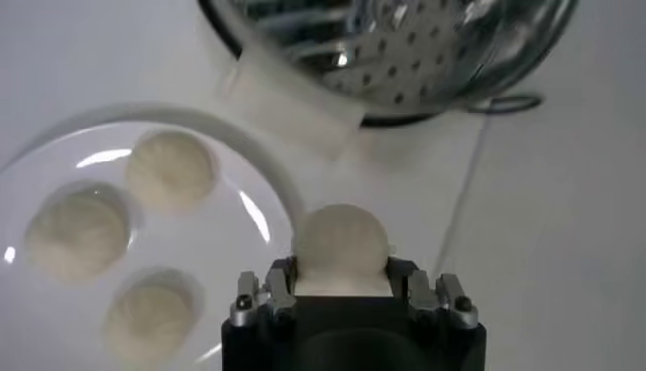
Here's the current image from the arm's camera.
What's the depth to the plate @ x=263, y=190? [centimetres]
39.4 centimetres
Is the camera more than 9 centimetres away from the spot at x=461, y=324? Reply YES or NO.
YES
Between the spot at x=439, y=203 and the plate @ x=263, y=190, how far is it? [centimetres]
26.3 centimetres
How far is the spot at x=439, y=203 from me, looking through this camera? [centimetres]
49.3 centimetres
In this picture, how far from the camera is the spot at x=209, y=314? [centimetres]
39.6 centimetres
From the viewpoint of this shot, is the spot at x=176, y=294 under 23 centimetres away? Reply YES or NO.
NO
